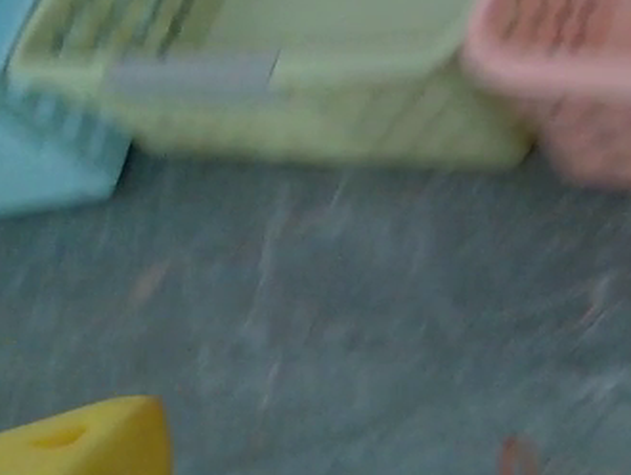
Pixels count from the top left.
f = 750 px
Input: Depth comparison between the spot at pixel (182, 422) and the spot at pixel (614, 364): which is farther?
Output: The spot at pixel (182, 422).
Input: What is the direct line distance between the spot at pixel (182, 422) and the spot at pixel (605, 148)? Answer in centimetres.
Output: 18.5 cm.
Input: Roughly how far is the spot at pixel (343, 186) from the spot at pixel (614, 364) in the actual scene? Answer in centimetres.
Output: 13.0 cm.
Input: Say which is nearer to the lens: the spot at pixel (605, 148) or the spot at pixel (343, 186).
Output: The spot at pixel (605, 148).
